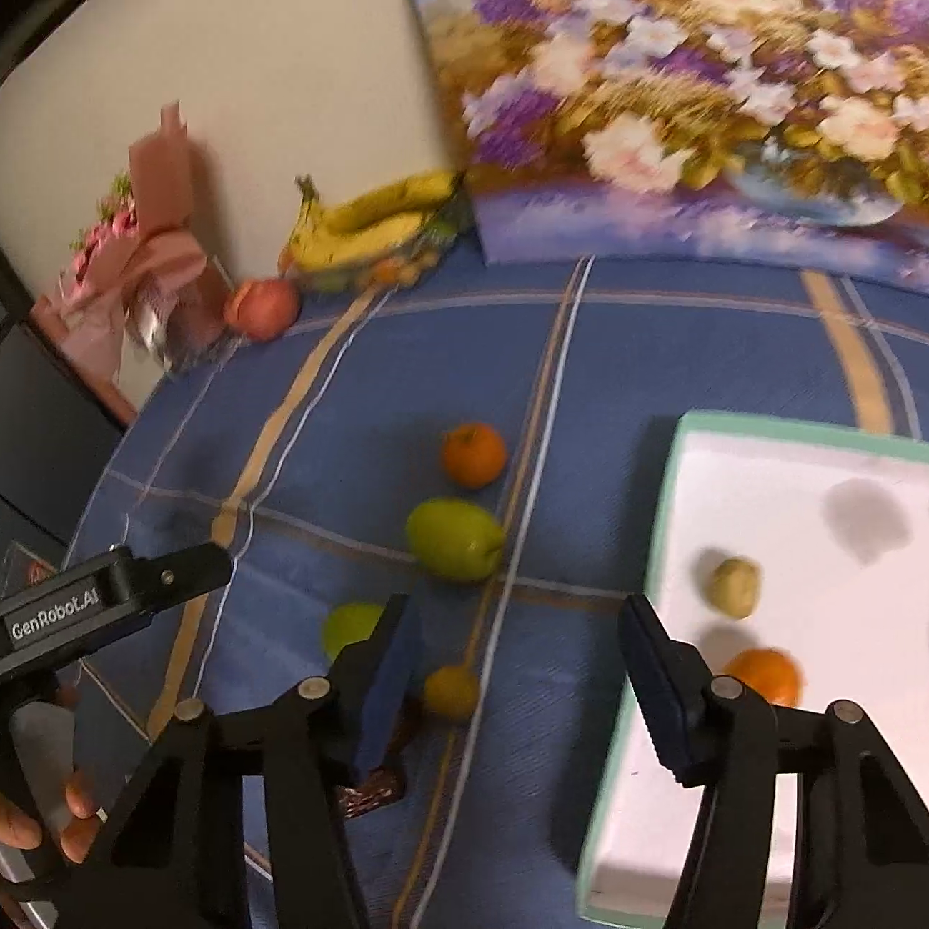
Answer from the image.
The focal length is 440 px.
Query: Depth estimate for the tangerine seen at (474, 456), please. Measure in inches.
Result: It's roughly 9.2 in from the lens.
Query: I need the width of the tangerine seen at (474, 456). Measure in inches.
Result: Close to 1.4 in.
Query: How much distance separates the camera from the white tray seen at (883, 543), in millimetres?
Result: 166 mm from the camera.
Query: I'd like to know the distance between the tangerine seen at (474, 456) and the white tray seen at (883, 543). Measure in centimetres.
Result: Roughly 22.7 cm in a straight line.
